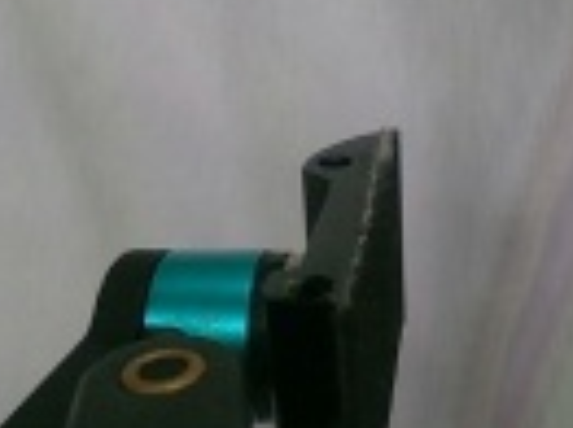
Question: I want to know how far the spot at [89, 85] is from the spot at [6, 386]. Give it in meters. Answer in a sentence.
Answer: The real-world distance between the spot at [89, 85] and the spot at [6, 386] is approximately 0.051 m.

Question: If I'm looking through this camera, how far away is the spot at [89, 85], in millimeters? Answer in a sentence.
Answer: The camera sees the spot at [89, 85] at a depth of 166 mm.

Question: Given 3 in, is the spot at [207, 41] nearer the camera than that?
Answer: No.

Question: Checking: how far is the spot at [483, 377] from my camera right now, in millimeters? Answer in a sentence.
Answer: Along the camera's viewing axis, the spot at [483, 377] is 126 mm out.

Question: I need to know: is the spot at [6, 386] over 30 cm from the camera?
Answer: No.

